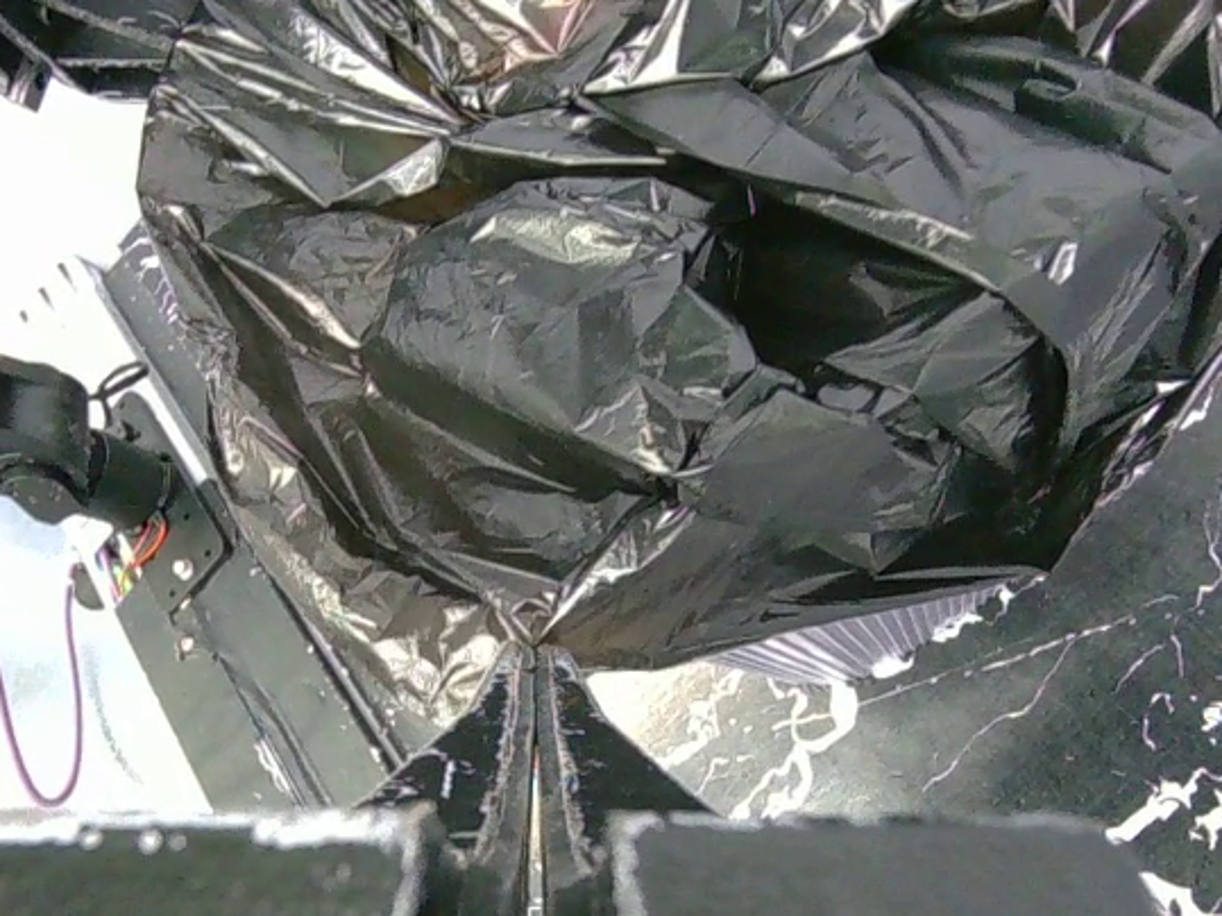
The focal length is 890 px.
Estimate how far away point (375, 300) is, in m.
0.20
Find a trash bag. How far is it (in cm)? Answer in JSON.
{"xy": [642, 334], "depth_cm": 14.2}
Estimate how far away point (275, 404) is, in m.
0.20
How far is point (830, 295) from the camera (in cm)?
15.6
